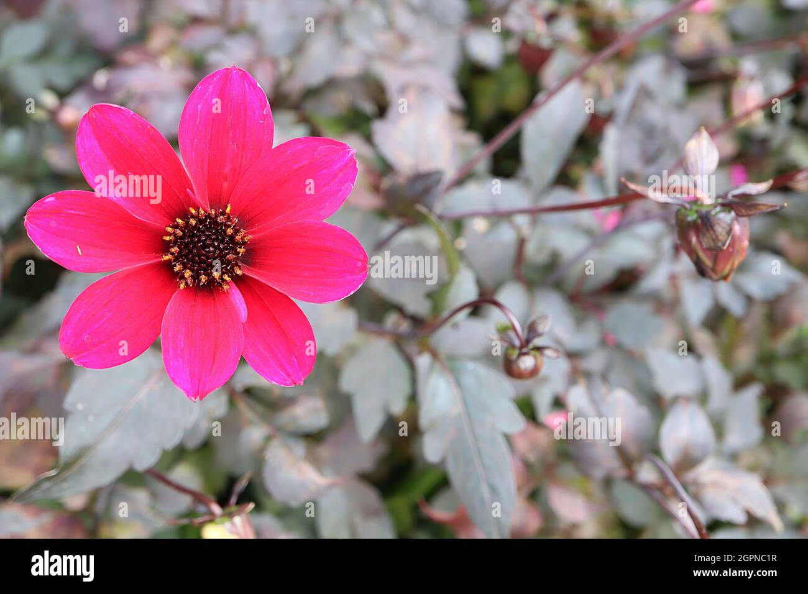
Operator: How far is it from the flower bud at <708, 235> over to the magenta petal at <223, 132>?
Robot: 13.1 centimeters
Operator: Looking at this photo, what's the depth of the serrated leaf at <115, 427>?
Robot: 22.0 centimeters
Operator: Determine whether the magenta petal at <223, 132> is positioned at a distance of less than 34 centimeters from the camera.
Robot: yes
